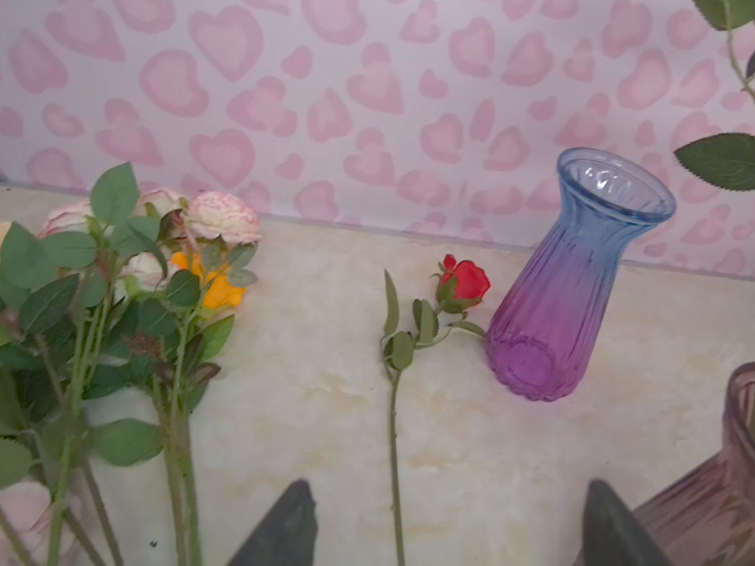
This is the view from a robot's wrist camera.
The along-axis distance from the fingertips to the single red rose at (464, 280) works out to 0.393 m.
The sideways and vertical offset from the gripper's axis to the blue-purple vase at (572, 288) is 0.116 m to the right and 0.141 m down.
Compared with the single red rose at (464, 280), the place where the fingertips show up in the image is lower.
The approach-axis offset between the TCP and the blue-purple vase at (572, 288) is 0.292 m.
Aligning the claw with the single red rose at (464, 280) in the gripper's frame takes 0.027 m to the right and 0.196 m down.
